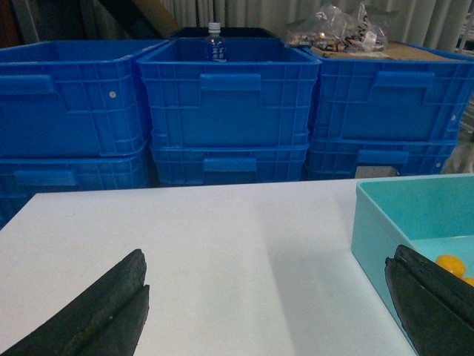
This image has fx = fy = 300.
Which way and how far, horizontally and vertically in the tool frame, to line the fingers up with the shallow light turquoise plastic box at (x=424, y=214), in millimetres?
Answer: 235 right, 166 down
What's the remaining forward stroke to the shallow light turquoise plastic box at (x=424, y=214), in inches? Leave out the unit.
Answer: 9.8
